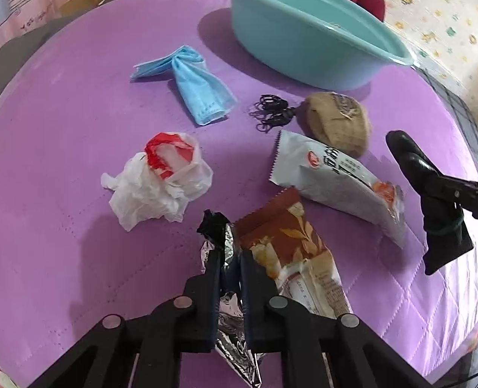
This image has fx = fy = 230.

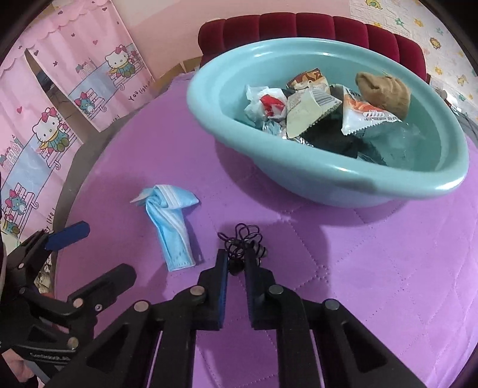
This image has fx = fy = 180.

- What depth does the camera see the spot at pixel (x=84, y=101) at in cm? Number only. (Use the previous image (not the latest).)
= 17.3
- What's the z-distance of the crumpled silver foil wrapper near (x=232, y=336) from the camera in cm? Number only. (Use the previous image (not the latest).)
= 10.4
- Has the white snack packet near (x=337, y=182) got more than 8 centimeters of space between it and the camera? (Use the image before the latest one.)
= Yes
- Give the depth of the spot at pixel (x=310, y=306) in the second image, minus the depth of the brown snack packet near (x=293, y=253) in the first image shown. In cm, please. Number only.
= -6.7
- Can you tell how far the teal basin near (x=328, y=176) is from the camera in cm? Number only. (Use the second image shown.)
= 6.2
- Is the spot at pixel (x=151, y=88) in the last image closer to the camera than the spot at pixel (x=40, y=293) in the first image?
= No
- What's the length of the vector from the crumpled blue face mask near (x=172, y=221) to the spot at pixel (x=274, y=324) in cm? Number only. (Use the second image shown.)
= 11.4
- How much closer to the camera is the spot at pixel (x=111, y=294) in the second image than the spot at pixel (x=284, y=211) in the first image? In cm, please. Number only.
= 6.5
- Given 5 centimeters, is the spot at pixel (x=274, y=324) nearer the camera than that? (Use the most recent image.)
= No
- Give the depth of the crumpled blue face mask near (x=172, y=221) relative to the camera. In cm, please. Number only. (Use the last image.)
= 14.7
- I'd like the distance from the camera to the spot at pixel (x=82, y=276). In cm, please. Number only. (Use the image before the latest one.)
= 12.0
